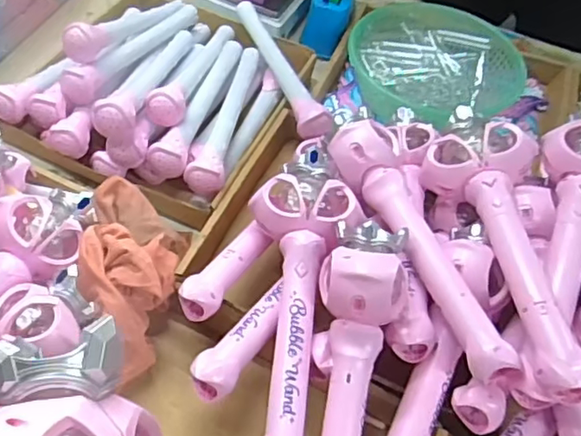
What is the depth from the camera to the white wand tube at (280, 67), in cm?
93.0
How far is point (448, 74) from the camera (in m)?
0.899
